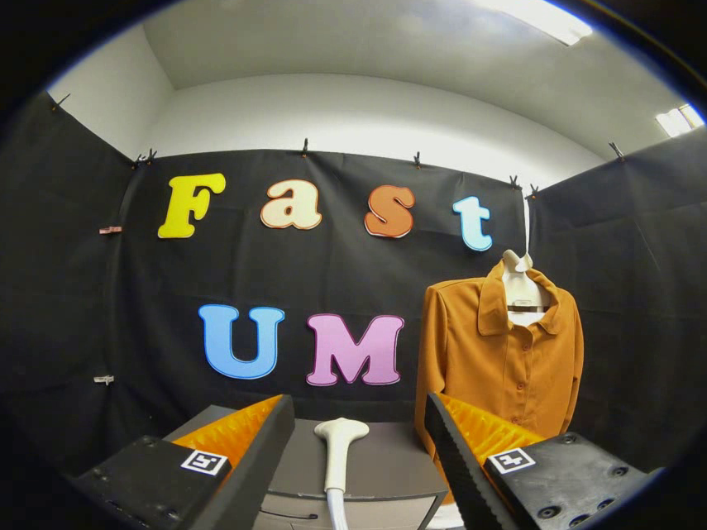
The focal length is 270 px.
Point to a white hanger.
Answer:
(520,288)

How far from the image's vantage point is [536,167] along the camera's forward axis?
1.351 metres

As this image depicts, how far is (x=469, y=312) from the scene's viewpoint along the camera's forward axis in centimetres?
48.0

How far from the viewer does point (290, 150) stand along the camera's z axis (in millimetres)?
1063

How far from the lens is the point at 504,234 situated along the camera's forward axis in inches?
47.12

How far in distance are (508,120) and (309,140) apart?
4.684 feet

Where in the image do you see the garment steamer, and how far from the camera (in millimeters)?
(338,461), 344 millimeters

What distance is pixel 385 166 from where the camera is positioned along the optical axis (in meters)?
1.125

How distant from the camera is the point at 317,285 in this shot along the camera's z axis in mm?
983

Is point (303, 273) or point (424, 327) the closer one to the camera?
point (424, 327)

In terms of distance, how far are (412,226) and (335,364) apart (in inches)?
27.21

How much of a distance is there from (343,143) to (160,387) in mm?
1425

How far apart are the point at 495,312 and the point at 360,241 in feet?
2.186

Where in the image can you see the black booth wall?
(75, 308)

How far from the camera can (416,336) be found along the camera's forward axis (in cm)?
98.8

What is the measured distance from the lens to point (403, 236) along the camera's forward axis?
3.529ft

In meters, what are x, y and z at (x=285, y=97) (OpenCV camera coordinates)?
(-0.365, -1.037, 1.147)

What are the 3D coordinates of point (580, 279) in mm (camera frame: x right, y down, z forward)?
(948, 41, 838)

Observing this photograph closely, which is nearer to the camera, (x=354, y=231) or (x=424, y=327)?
(x=424, y=327)

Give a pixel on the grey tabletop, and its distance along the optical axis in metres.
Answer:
(389,470), 0.345 metres

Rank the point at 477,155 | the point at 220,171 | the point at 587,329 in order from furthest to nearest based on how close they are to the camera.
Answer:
the point at 477,155 → the point at 220,171 → the point at 587,329

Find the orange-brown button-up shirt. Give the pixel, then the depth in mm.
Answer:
(501,358), 449 mm
